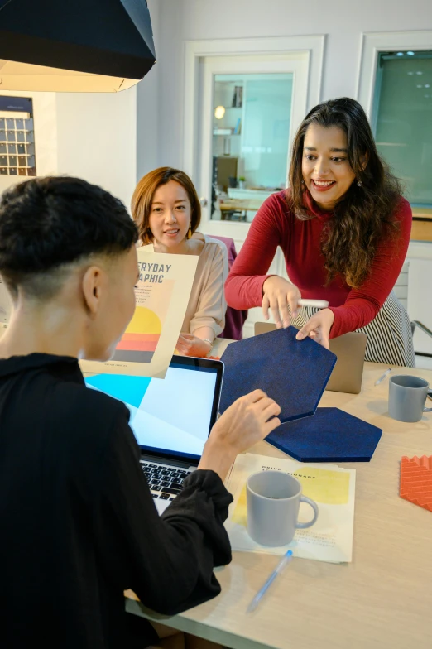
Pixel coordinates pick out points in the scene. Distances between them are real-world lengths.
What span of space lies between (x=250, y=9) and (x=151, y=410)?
3720 millimetres

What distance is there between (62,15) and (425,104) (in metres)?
3.66

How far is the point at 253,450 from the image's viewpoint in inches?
46.4

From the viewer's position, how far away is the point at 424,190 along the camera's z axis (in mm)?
3943

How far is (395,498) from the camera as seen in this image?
3.33ft

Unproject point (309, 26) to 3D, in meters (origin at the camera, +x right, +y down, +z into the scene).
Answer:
(0.65, -2.07, 3.79)

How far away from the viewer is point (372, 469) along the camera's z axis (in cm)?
111

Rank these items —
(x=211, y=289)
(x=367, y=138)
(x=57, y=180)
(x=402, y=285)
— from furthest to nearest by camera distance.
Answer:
(x=402, y=285), (x=211, y=289), (x=367, y=138), (x=57, y=180)

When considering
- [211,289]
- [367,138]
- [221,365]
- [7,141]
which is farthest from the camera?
[7,141]

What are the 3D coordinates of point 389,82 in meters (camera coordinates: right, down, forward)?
(1.21, -1.70, 3.81)

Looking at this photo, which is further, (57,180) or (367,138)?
(367,138)

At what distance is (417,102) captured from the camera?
12.5 ft

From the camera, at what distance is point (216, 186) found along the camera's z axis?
4477mm

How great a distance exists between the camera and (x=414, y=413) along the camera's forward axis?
1.33 meters

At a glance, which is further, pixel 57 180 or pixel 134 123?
pixel 134 123

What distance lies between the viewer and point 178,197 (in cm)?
207

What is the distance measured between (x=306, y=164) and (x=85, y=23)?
3.22ft

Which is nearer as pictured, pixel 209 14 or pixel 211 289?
pixel 211 289

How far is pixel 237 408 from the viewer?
972mm

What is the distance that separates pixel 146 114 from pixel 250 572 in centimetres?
393

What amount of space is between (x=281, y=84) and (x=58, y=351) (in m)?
3.89

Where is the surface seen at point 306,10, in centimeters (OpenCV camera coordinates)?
(63, -218, 377)

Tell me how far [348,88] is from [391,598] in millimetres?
3707
